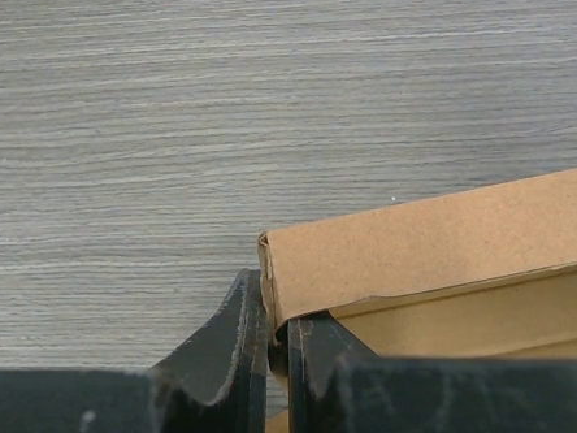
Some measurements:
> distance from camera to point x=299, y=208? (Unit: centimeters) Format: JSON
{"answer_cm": 20.5}
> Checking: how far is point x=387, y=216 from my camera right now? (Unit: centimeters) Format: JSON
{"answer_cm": 11.5}
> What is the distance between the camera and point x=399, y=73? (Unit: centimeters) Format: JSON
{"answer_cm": 22.5}
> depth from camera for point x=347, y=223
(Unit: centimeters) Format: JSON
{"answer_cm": 11.5}
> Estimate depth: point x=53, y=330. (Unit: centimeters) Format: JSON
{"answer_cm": 19.4}
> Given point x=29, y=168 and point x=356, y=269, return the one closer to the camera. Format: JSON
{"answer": "point x=356, y=269"}
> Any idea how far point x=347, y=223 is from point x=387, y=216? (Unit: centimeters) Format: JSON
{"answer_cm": 0.9}
